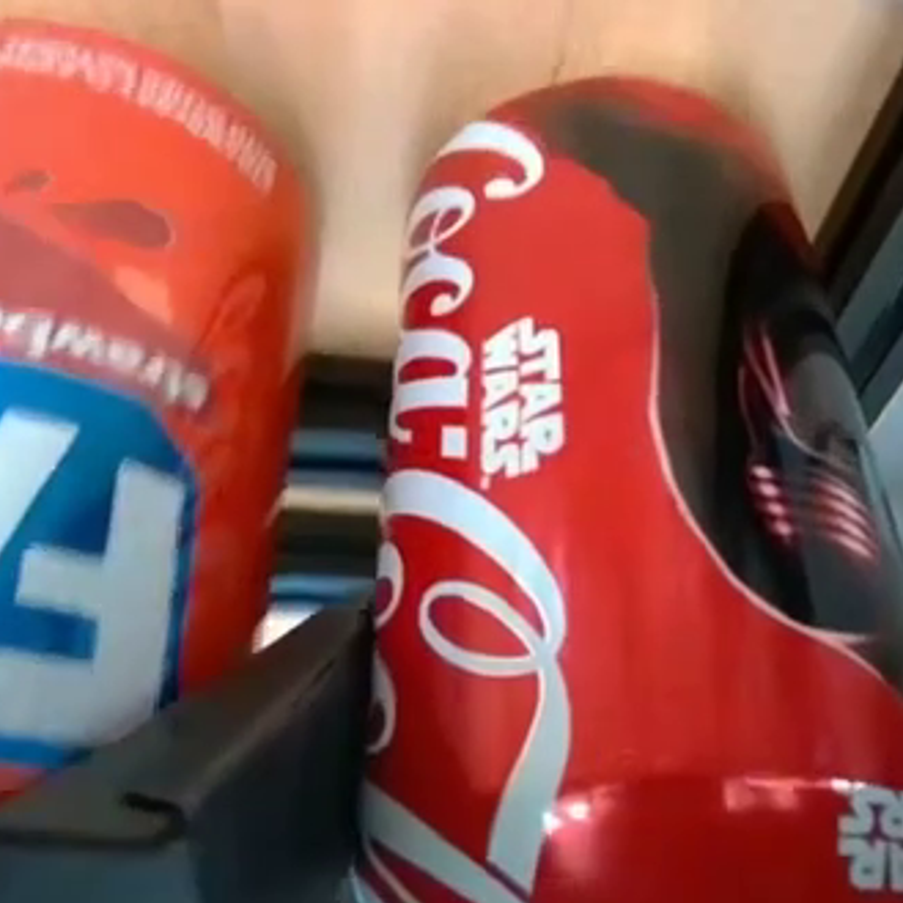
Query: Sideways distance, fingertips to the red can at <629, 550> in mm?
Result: Left: 4mm
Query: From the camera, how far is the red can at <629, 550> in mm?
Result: About 82mm
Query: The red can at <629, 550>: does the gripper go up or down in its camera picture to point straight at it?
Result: Up
